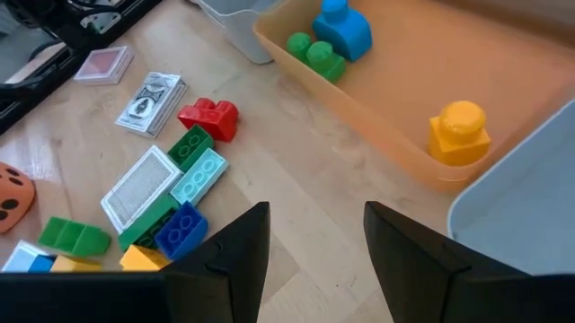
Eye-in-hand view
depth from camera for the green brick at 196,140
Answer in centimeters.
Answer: 32.3
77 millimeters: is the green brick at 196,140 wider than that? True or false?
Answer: False
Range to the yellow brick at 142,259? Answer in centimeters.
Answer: 25.9
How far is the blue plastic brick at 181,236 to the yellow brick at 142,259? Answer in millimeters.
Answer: 38
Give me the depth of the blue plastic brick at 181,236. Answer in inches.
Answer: 10.6
